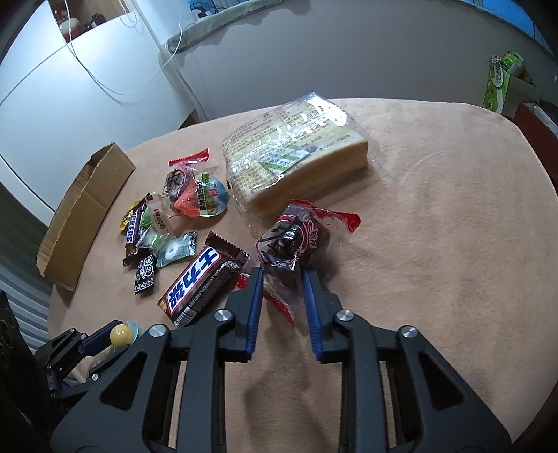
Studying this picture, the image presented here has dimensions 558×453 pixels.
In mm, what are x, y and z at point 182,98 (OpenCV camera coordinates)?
(-374, -462, 662)

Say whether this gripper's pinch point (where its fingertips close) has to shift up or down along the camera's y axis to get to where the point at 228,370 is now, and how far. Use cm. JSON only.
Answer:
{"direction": "down", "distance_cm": 6.0}

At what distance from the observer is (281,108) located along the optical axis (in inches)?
6.87

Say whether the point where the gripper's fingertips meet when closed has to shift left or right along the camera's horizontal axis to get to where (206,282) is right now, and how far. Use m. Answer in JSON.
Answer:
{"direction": "left", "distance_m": 0.050}

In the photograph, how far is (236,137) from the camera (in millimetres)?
176

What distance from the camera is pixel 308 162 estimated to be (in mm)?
147

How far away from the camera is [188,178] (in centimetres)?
19.4

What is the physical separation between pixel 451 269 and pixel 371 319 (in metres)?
0.063

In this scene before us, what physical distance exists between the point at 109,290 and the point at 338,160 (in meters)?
0.268

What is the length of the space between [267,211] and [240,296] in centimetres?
7.6

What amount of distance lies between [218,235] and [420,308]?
0.521ft

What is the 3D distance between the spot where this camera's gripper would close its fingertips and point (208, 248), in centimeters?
6.0

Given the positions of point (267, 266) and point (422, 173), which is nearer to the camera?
point (267, 266)

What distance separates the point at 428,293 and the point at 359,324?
68 millimetres

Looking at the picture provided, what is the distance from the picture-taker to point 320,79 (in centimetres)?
55.9

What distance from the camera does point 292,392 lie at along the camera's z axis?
0.094m

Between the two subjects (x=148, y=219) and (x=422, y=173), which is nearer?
(x=422, y=173)

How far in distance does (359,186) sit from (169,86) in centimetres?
77.7

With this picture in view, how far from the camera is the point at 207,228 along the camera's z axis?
181 millimetres

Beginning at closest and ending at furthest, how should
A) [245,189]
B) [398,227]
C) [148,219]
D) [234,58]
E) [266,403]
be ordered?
[266,403]
[398,227]
[245,189]
[148,219]
[234,58]

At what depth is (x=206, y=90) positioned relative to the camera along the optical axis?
655 millimetres

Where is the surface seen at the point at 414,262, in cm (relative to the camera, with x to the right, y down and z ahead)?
(8.5, 2.7, 11.5)

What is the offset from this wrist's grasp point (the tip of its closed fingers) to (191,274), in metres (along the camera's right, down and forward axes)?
(-0.062, 0.001, 0.007)

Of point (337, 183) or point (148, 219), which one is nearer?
point (337, 183)

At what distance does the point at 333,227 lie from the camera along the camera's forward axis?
0.407 feet

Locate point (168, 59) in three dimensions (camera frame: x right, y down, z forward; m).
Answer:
(-0.395, -0.568, 0.521)

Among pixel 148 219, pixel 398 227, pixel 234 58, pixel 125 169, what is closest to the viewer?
pixel 398 227
